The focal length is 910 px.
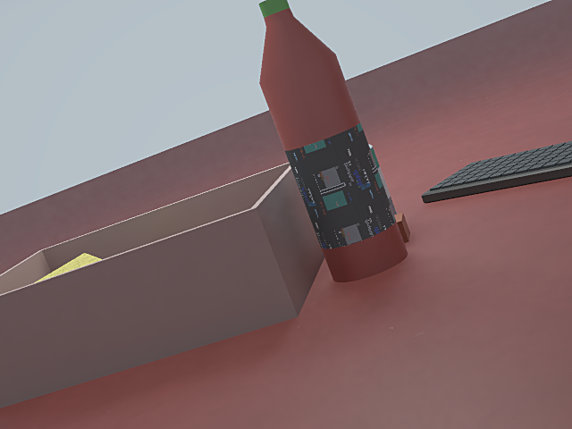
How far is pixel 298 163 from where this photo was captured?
3.181 ft

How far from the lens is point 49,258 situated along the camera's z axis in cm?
127.9

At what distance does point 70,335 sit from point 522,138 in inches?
31.52

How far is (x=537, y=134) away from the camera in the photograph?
1427 millimetres

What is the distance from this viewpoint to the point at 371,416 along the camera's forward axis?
2.040ft

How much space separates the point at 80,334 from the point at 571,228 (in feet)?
1.688

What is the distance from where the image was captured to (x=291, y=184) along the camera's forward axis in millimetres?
1097

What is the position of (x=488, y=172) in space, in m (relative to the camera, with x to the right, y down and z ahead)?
(0.263, -0.054, 1.189)

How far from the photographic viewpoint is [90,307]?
3.154 ft

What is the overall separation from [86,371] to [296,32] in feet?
1.399

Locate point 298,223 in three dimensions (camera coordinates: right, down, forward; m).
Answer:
(0.015, 0.011, 1.066)

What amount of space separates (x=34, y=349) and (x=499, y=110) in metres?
1.169

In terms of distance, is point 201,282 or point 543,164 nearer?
point 201,282

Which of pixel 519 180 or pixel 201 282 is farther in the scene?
pixel 519 180

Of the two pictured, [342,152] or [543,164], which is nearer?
[342,152]

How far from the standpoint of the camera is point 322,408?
0.667 metres

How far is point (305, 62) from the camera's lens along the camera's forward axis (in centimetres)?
94.0
